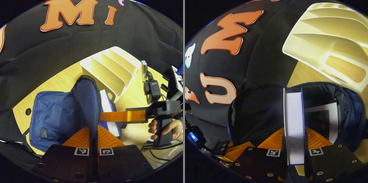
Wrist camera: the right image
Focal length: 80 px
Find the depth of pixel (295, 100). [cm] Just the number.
13.5

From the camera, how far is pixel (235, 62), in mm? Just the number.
399

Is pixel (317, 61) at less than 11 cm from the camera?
no

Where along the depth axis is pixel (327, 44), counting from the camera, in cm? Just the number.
21.6

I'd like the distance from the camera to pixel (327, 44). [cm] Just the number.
21.2

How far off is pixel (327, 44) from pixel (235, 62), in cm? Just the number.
45.8

